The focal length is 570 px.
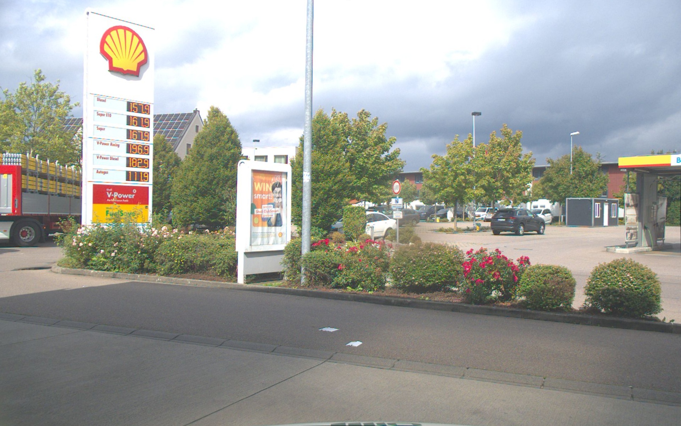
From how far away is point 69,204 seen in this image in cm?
2883

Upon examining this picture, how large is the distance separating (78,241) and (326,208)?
13192mm

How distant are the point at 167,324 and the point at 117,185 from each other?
34.2 ft

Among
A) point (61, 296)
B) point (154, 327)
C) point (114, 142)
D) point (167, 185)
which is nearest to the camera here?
point (154, 327)

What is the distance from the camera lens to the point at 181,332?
24.9ft

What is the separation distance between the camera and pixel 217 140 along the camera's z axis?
32781mm

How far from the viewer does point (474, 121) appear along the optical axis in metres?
41.8

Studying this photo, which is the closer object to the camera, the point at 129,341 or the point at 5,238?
the point at 129,341

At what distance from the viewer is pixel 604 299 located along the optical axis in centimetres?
841

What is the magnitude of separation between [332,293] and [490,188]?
114ft

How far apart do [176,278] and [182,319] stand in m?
4.60

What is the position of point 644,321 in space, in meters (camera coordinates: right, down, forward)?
(4.12, 1.48, 7.92)

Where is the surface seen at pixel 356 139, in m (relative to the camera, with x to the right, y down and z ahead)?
(0.59, -3.60, 30.85)

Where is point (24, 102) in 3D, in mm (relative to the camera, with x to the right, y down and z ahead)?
(-33776, -10714, 60107)

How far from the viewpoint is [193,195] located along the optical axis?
32.3 meters

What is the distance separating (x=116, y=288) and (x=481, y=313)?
302 inches

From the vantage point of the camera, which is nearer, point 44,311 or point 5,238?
point 44,311

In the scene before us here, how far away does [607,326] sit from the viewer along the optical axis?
26.4 ft

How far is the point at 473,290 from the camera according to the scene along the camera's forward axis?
9.36m

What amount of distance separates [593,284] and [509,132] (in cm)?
3534

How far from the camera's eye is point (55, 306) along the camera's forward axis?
377 inches

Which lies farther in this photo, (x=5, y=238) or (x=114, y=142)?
(x=5, y=238)

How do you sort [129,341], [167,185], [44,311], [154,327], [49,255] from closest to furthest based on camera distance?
[129,341] → [154,327] → [44,311] → [49,255] → [167,185]
